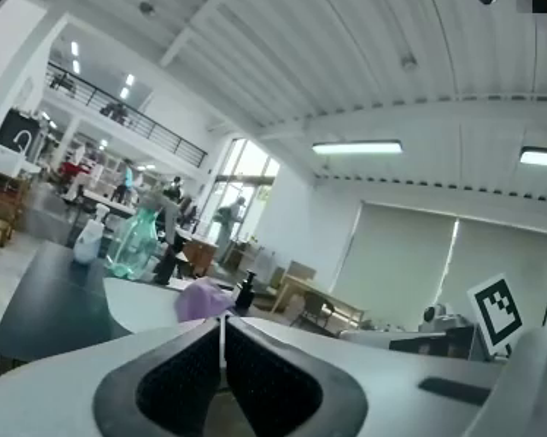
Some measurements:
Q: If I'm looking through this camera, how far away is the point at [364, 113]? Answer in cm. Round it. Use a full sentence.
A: Along the camera's viewing axis, the point at [364, 113] is 241 centimetres out.
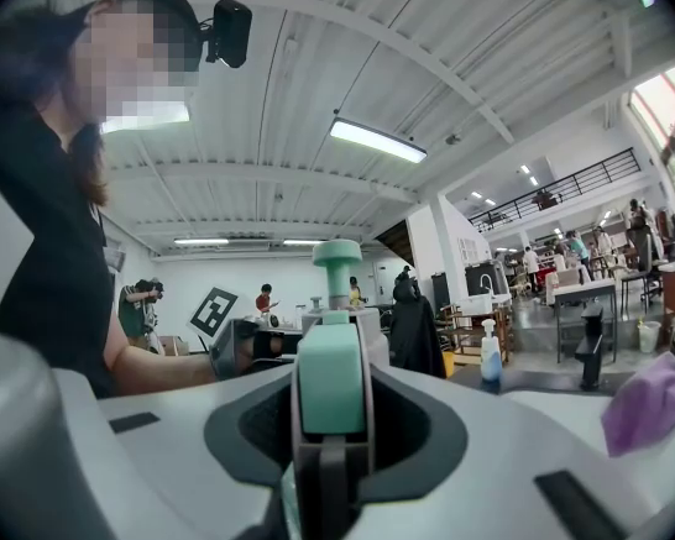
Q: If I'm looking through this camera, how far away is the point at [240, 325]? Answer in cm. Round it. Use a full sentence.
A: Along the camera's viewing axis, the point at [240, 325] is 18 centimetres out.
